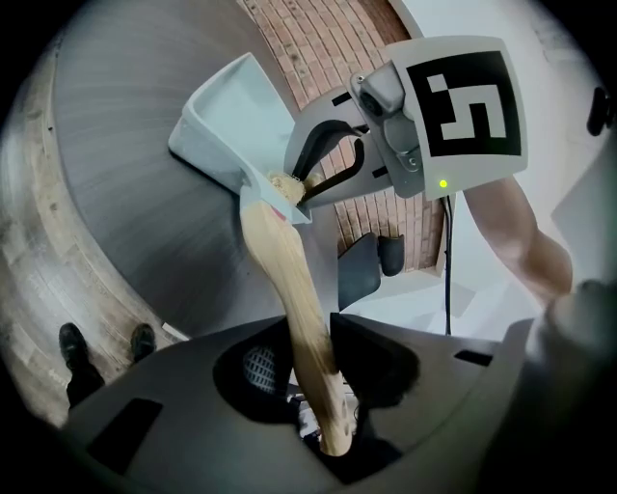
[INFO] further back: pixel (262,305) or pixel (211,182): pixel (262,305)
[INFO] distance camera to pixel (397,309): 1049 millimeters
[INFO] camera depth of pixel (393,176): 101 millimeters
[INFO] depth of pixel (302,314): 78 millimeters
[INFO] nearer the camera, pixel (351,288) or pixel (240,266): pixel (240,266)
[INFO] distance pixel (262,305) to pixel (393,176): 152 millimeters
